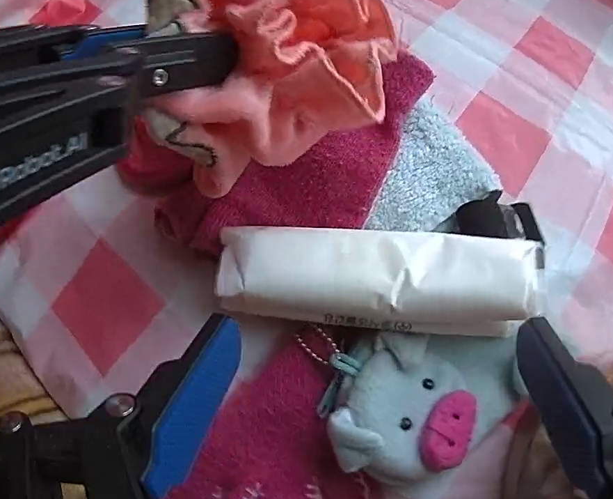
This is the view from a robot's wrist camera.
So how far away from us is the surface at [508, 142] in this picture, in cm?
23.2cm
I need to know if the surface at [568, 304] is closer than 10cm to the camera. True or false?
False
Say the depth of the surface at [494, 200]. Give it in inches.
7.8in
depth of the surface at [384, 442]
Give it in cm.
15.1cm
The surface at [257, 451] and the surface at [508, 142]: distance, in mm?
219mm
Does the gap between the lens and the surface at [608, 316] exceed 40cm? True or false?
False
